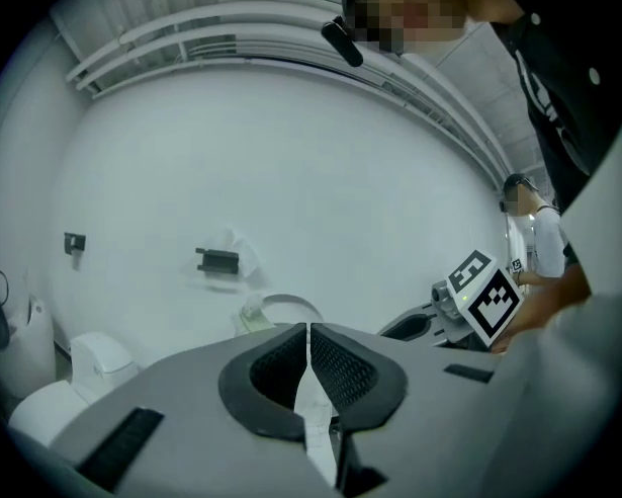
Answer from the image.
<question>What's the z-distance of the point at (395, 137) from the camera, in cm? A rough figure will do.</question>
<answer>About 94 centimeters from the camera.</answer>
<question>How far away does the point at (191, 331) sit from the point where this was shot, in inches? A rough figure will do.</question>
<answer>Close to 23 inches.</answer>
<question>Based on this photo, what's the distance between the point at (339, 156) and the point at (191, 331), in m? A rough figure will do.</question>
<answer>Just about 1.24 meters.</answer>
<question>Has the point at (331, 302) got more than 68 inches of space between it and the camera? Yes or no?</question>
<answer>no</answer>
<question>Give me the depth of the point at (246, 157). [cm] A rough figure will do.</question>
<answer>That's 67 centimeters.</answer>
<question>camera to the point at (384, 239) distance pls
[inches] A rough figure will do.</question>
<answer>Around 34 inches.</answer>
